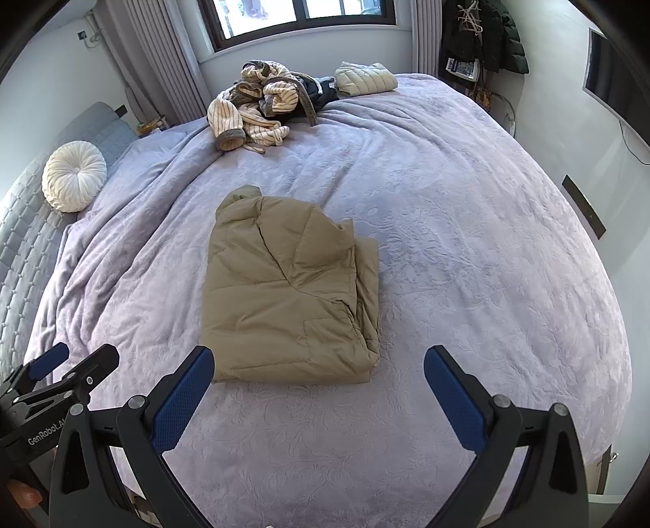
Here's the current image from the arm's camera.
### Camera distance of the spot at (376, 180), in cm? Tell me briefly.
The estimated depth of the spot at (376, 180) from the camera is 55.6 cm.

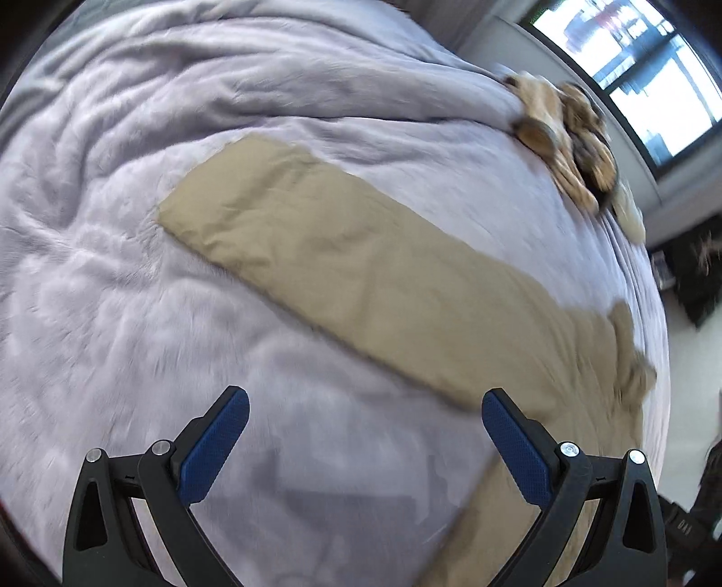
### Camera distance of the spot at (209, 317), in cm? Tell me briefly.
The estimated depth of the spot at (209, 317) from the camera is 14.2 cm.

